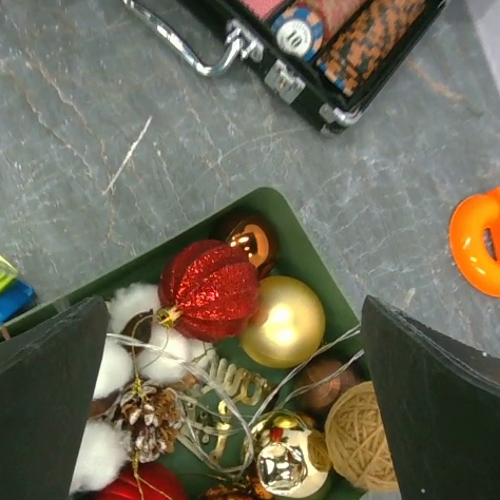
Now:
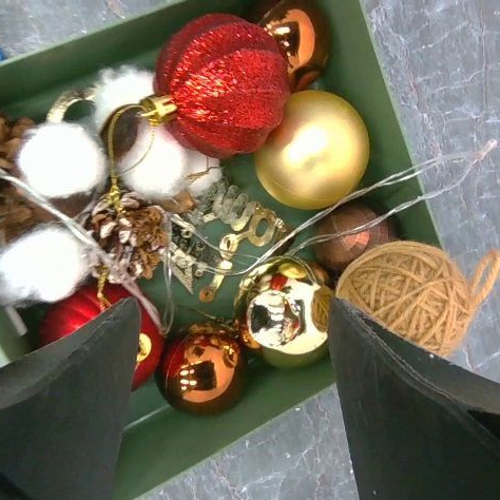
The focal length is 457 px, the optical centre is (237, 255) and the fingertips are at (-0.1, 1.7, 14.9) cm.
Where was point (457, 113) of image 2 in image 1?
[379, 270]
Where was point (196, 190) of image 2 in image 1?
[198, 369]
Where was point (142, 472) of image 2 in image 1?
out of view
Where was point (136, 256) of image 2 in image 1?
[159, 434]
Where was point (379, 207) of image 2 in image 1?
[342, 356]
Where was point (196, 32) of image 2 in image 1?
[190, 257]
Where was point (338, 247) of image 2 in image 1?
[317, 394]
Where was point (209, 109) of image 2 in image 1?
[208, 310]
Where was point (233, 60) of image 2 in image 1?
[221, 274]
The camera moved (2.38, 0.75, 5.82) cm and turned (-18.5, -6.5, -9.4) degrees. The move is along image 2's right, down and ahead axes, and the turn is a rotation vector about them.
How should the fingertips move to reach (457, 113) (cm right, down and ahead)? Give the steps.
In image 1: (379, 270)
Lens distortion: small
Without the rotation = (379, 270) rotated by (18.5, 6.5, 9.4) degrees = (452, 147)
Shift in y = 147 - 113 = 34 px
Pixels from centre = 147 - 255 = -108 px
Depth = (focal length · move down - pixels from centre · move ahead) / shift = (457 · 0.75 - (-108) · 5.82) / 34 = (342.75 - (-628.56)) / 34 = 971.31 / 34 = 28.6 cm
Right of the camera = (x - centre x) · depth / focal length = (457 - 237) · 28.6 / 457 = 13.8 cm
Down from the camera = (y - centre y) · depth / focal length = (113 - 255) · 28.6 / 457 = -8.9 cm
From the fingertips = (right, down, depth) - fingertips = (13.8, -8.9, 28.6) - (-0.1, 1.7, 14.9) = (13.9, -10.6, 13.7) cm
If I closed now, would that point be between the fingertips? no
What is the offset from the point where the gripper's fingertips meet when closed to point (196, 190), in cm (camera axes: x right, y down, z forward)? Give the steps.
In image 1: (198, 369)
Lens distortion: small
Without the rotation = (198, 369) rotated by (18.5, 6.5, 9.4) degrees = (245, 216)
Shift in x = 245 - 196 = 49 px
Pixels from centre = 245 - 237 = 8 px
Depth = (focal length · move right - pixels from centre · move ahead) / shift = (457 · 2.38 - 8 · 5.82) / 49 = (1087.66 - 46.56) / 49 = 1041.1 / 49 = 21.2 cm
Right of the camera = (x - centre x) · depth / focal length = (196 - 237) · 21.2 / 457 = -1.9 cm
Down from the camera = (y - centre y) · depth / focal length = (190 - 255) · 21.2 / 457 = -3.0 cm
From the fingertips = (right, down, depth) - fingertips = (-1.9, -3.0, 21.2) - (-0.1, 1.7, 14.9) = (-1.8, -4.7, 6.3) cm
If I closed now, would that point be between the fingertips? no
